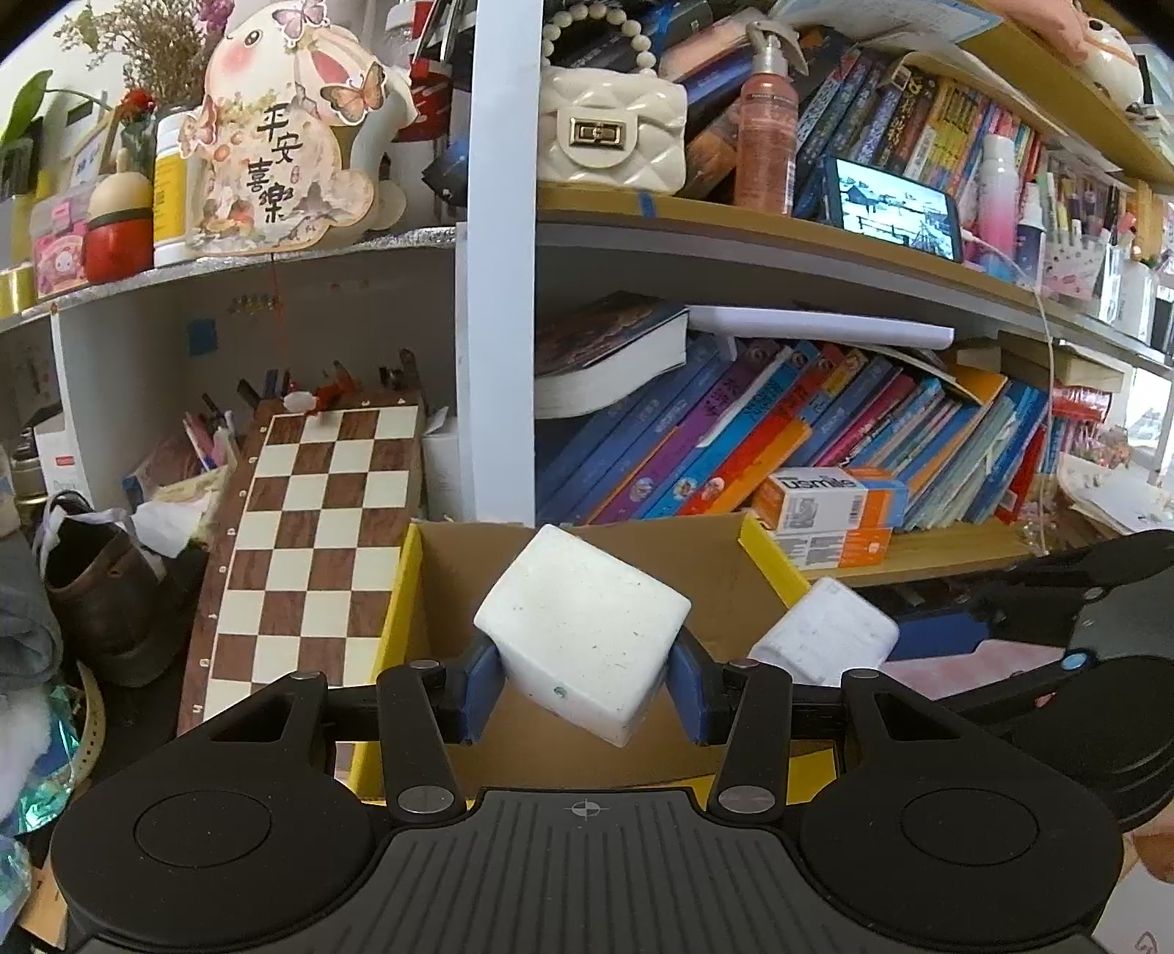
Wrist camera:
Q1. Tell me if the white foam block at (x=585, y=630) would slide into a 30 millimeters opening without touching the sides. Answer yes or no.
A1. No.

Q2. Of the two, the chessboard and the white foam block at (x=585, y=630), which is closest to the camera?
A2. The white foam block.

